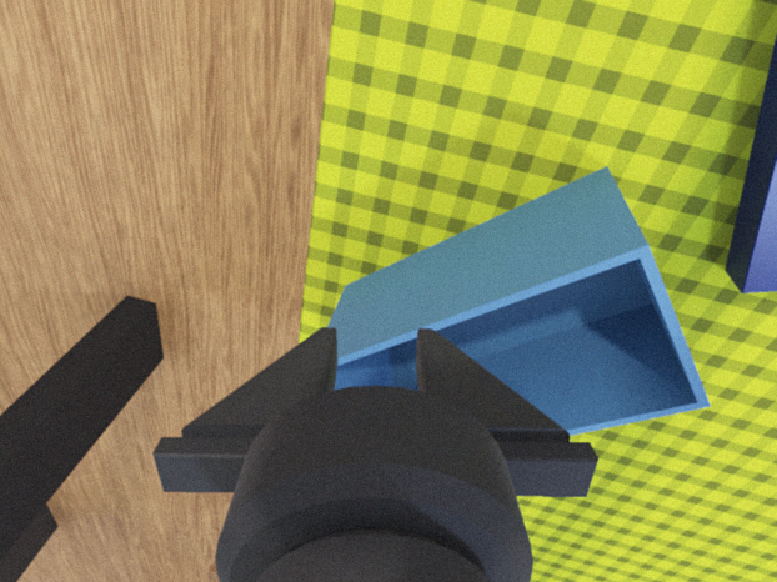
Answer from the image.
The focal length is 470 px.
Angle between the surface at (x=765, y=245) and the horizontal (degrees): 0 deg
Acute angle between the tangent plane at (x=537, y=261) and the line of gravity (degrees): 0 deg
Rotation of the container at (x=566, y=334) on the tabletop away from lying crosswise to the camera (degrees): 33 deg
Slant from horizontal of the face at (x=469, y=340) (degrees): 0 deg
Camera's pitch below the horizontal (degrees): 53 deg
